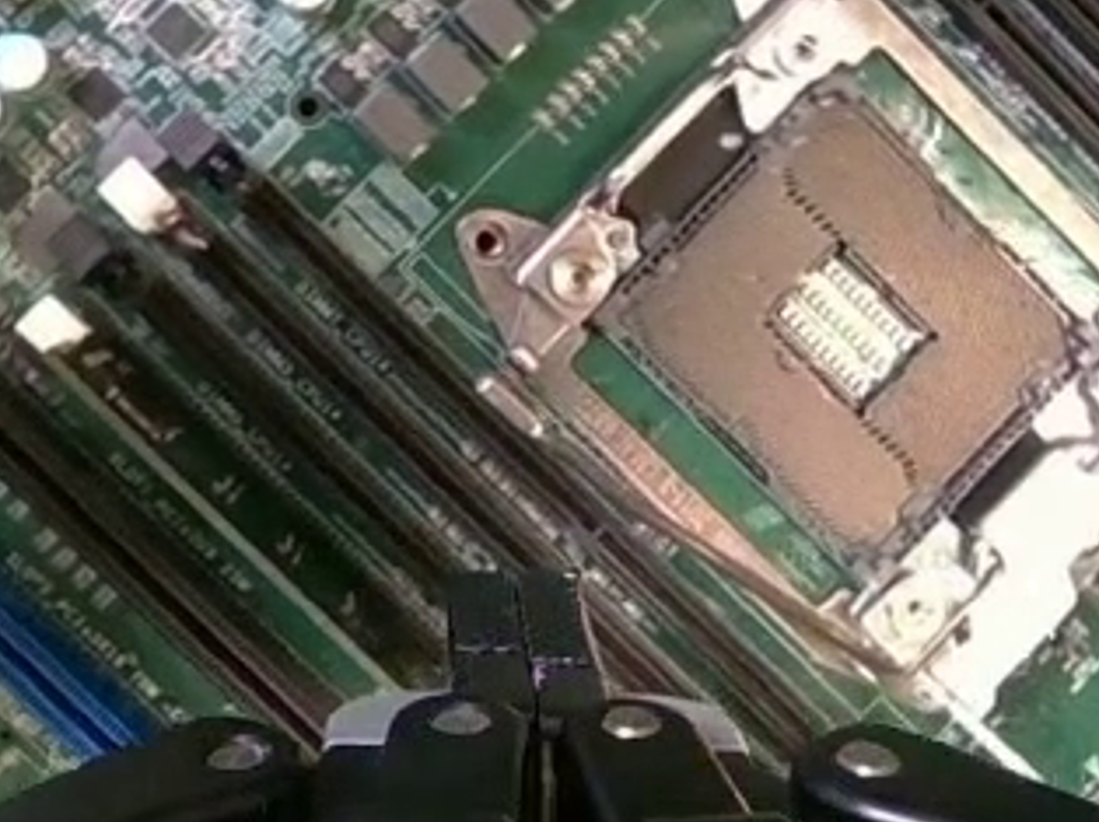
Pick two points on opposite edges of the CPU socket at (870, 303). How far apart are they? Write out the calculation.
Real span ≈ 8.0 cm
Opposite edges: (658, 534), (1021, 141)
Span in pixels = sqrt((1021 - 658)^2 + (534 - 141)^2) = 535 px
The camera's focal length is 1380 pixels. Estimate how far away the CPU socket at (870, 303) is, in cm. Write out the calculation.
Distance = focal length * real span / span in pixels = 1380 * 8.0 / 535 = 20.6 cm
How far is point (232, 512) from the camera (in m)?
0.20
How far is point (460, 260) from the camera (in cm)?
20.2
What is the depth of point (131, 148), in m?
0.19
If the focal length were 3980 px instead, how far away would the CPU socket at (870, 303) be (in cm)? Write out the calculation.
Distance = focal length * real span / span in pixels = 3980 * 8.0 / 535 = 59.5 cm
